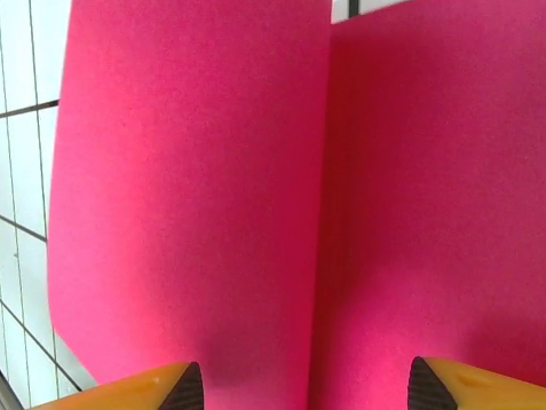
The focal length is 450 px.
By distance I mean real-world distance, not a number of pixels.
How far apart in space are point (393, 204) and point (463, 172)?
19mm

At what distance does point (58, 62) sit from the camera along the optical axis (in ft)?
0.980

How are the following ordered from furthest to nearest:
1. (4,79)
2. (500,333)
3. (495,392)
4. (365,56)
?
(4,79) → (365,56) → (500,333) → (495,392)

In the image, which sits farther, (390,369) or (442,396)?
(390,369)

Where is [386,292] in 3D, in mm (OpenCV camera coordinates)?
(29, 22, 113)

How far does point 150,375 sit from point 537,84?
9.0 centimetres

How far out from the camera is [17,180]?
41.0 centimetres

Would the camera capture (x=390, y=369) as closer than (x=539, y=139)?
No

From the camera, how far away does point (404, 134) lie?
0.105 metres

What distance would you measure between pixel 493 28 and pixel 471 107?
16mm

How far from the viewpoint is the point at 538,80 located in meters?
0.083

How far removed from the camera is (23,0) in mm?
347

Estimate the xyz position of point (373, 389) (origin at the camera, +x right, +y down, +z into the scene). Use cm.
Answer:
(2.7, 4.9, 11.8)

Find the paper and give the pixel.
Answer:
(194, 166)

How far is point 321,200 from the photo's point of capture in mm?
127

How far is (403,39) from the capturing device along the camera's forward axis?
0.104 m

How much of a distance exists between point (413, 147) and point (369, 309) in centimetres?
4.4

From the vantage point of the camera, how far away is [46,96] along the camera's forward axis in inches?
12.77
